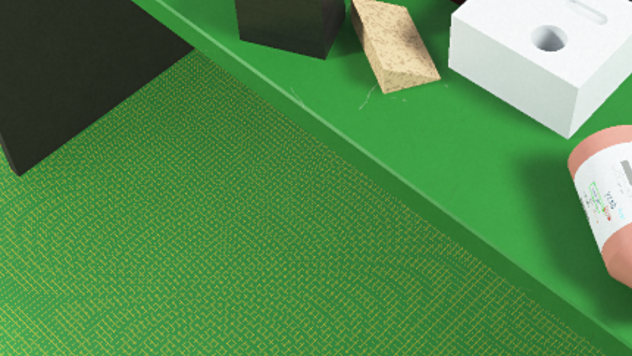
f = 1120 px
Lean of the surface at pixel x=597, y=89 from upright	0 deg
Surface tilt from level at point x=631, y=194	16 deg
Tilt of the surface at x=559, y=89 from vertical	0 deg
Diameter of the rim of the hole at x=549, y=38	1.1 in
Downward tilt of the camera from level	54 deg
